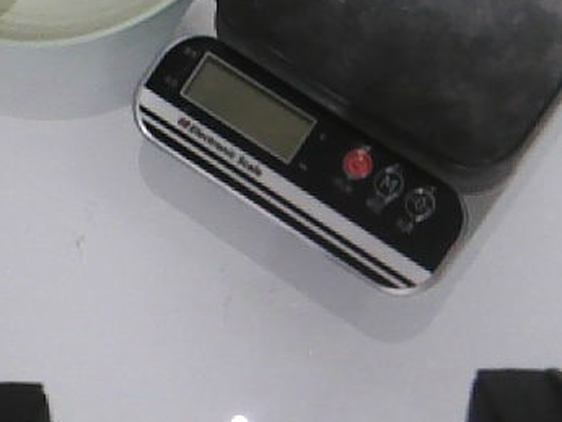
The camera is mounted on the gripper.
Operator: What depth would a depth sensor at the camera report for the point at (240, 113)?
Robot: about 325 mm
Operator: please estimate depth for the point at (235, 13)
Robot: about 317 mm
Operator: The point at (235, 13) to the point at (349, 352), how far?
Robot: about 146 mm
Operator: Depth estimate for the point at (427, 228), please.
Robot: about 315 mm
